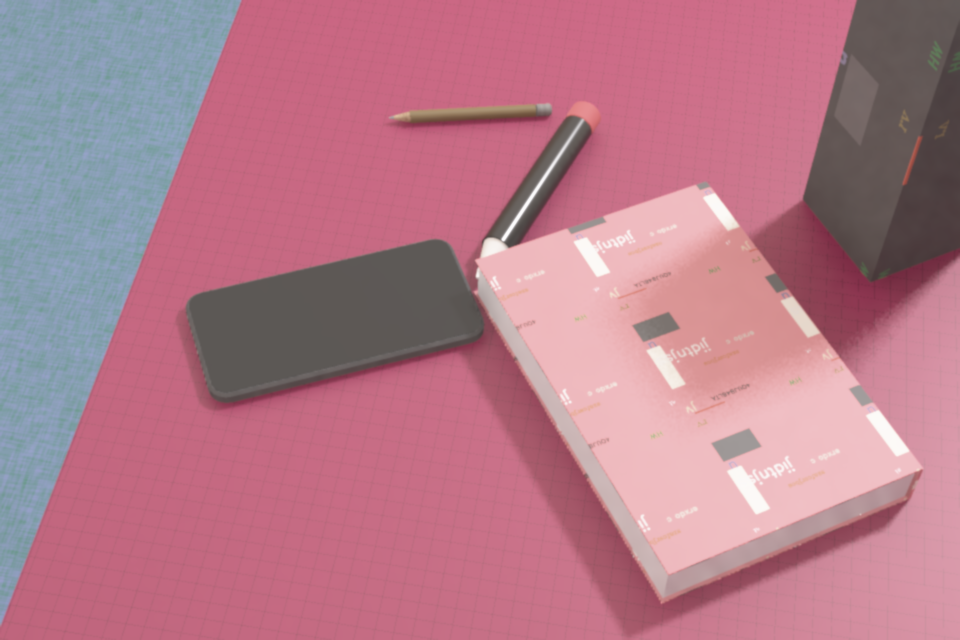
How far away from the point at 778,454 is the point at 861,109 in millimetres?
194

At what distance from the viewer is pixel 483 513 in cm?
82.2

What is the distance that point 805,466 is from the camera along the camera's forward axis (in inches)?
31.98

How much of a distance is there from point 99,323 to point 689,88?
36.42 inches

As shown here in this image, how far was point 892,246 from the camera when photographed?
2.967ft

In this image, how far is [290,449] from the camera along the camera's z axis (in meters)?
0.84

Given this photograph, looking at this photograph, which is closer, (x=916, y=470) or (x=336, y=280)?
(x=916, y=470)

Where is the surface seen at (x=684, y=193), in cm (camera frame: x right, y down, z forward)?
(11.4, -7.1, 92.4)

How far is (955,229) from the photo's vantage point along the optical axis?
3.027 ft

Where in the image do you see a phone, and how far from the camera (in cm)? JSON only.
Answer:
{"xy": [332, 319], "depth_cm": 88.5}

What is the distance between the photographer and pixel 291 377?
2.823 feet

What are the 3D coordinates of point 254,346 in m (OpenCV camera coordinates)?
(-0.119, 0.014, 0.872)

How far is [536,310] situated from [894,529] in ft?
0.70

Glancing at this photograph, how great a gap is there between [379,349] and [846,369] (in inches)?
9.57

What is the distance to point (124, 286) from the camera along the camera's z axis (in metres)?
1.79

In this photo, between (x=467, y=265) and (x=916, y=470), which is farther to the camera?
(x=467, y=265)

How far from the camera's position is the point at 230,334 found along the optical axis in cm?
87.6

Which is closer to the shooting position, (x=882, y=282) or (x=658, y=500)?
(x=658, y=500)

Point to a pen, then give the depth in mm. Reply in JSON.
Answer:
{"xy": [475, 113], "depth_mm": 989}
